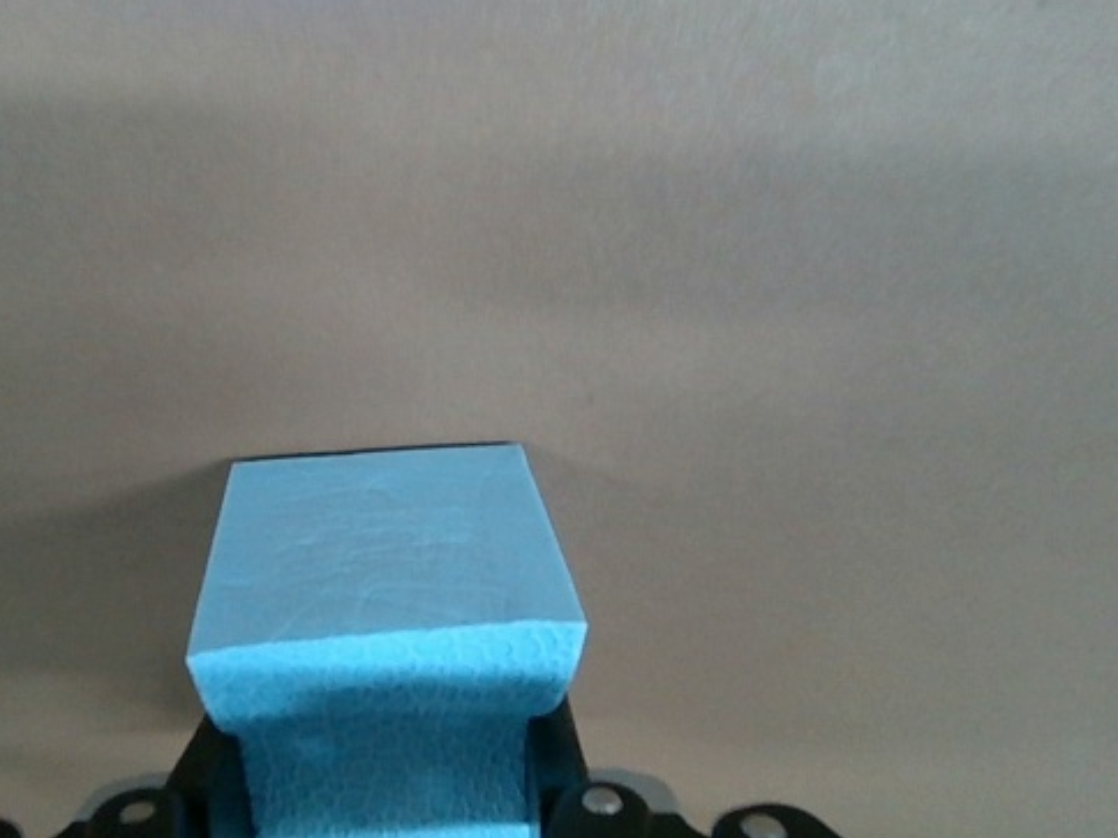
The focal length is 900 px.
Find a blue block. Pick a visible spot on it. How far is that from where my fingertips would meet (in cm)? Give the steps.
Where the fingertips would meet: pixel (392, 725), depth ≈ 16.4 cm
Blue block: pixel (391, 617), depth ≈ 13.4 cm
Forward = object depth - fingertip depth = 13.4 - 16.4 = -3.0 cm
Right of the fingertips ≈ 0.2 cm
Down from the fingertips ≈ -2.7 cm
Straight-line distance = √(forward² + right² + down²) = √((-3.0)² + 0.2² + (-2.7)²) = 4.0 cm
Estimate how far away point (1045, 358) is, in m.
0.196
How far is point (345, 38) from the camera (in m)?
0.160
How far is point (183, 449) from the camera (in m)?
0.185
